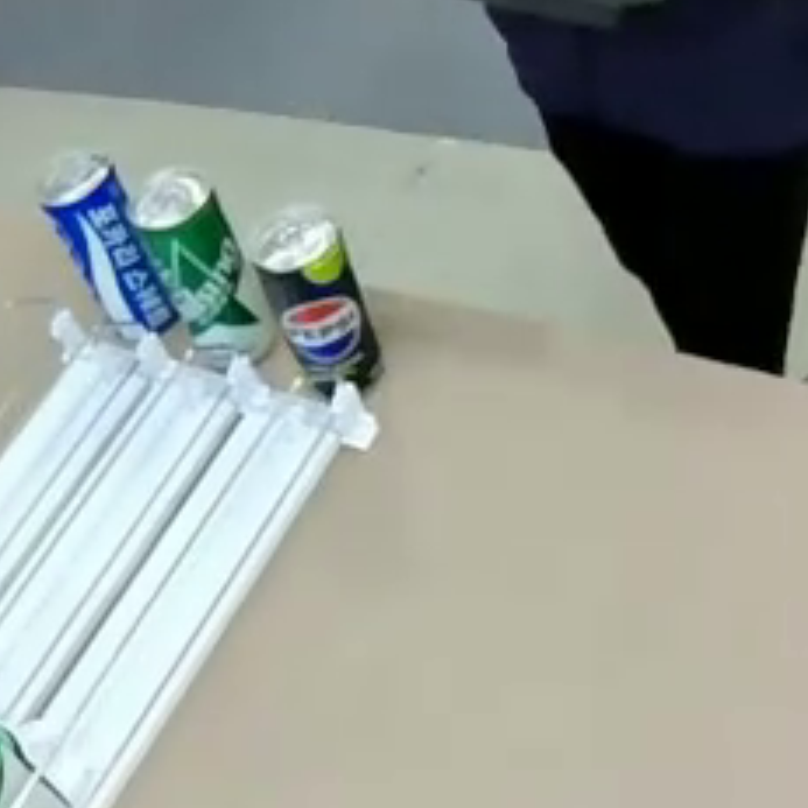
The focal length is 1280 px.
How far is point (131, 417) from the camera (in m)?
0.804
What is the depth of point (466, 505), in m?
0.688
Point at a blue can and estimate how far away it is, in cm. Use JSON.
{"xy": [82, 197], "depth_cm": 76.1}
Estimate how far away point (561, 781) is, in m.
0.579
